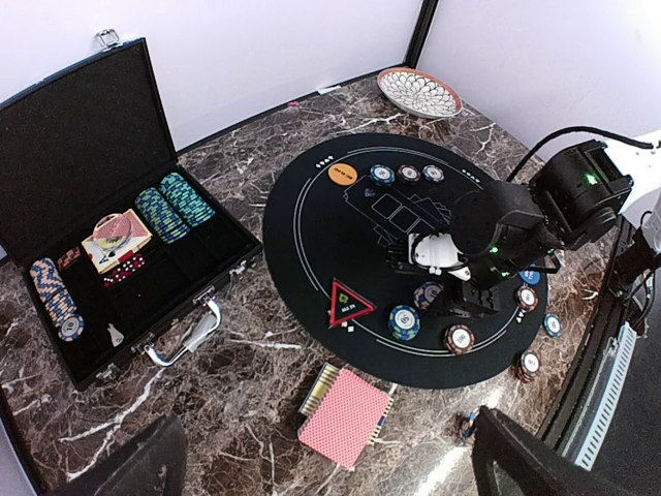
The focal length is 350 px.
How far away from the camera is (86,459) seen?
0.965 feet

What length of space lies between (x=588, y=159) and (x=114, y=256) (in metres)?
0.553

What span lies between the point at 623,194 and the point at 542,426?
33.2 cm

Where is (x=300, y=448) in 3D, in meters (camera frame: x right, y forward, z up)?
(-0.024, 0.348, -0.220)

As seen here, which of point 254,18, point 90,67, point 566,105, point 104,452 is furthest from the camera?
point 566,105

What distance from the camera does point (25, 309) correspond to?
37.3 cm

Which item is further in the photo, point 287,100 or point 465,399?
point 287,100

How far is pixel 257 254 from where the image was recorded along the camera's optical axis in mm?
476

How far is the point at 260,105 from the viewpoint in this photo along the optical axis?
67.6 centimetres

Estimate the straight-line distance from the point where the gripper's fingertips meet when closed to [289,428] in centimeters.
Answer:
30.7

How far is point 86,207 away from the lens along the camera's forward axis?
429mm

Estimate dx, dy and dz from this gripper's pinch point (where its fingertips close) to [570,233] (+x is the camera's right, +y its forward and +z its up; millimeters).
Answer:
(220, 171, 68)

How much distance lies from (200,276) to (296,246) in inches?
5.50

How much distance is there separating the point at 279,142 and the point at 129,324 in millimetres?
402

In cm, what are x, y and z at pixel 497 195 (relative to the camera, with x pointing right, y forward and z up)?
(14.4, 26.5, 4.4)

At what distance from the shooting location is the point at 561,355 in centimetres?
44.8

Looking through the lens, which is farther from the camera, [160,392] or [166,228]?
[166,228]

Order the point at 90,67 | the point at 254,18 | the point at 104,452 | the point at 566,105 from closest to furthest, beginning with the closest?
the point at 104,452 → the point at 90,67 → the point at 254,18 → the point at 566,105

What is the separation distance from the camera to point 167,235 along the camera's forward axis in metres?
0.438

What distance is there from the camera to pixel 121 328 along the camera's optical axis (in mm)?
380

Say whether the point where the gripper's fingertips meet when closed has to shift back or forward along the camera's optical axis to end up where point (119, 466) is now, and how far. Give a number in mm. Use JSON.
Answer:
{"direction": "back", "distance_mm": 33}

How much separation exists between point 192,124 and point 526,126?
810 mm

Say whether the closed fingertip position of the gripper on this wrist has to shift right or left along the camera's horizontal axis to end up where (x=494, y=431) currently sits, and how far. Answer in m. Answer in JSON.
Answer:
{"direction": "right", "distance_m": 0.044}

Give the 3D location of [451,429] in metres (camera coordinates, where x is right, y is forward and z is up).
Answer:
(0.160, 0.378, -0.221)

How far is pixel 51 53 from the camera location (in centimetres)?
30.6

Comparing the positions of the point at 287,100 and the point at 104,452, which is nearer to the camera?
the point at 104,452

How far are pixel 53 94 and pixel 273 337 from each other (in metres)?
0.411
